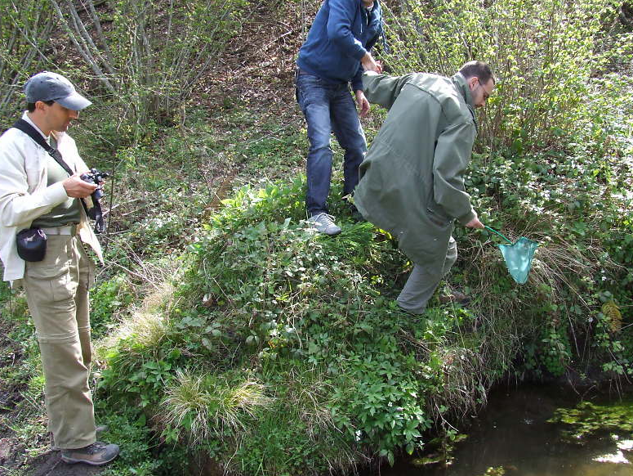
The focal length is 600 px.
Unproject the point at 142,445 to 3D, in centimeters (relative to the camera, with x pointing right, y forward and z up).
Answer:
(-108, 381, -129)

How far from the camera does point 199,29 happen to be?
765cm

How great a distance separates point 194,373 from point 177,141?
14.0 ft

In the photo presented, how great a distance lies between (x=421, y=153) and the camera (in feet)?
11.9

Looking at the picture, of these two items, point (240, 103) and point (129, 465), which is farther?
point (240, 103)

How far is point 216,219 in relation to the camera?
4.80 m

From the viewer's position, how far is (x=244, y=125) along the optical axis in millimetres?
8110

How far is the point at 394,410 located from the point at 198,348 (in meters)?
1.41

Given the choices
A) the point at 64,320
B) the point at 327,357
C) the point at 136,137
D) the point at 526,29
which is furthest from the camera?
the point at 136,137

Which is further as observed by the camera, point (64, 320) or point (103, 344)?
point (103, 344)

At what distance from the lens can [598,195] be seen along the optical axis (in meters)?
4.82

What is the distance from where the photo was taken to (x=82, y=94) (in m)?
8.14

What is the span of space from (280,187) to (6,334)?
2.68 metres

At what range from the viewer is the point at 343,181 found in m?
5.14

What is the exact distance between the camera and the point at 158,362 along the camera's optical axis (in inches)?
160

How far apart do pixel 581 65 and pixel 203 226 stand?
3567 mm

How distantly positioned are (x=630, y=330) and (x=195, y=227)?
402cm

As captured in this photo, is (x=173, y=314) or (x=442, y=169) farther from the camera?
(x=173, y=314)

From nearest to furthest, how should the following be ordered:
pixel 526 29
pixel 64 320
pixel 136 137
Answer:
pixel 64 320 < pixel 526 29 < pixel 136 137

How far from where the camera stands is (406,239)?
3.77 m

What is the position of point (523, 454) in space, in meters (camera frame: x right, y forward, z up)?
(1.38, 3.93, -1.45)

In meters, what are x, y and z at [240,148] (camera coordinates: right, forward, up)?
(-0.92, 7.38, 1.09)

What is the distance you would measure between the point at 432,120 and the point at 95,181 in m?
1.98
